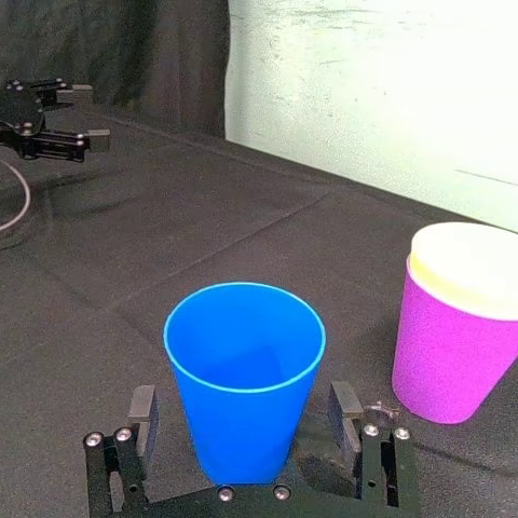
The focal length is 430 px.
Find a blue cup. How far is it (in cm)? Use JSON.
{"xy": [246, 344], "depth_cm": 21.1}
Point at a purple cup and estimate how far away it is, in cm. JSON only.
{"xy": [454, 353], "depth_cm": 19.1}
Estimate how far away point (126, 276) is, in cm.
34.4
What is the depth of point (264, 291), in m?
0.20
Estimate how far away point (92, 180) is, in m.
0.52
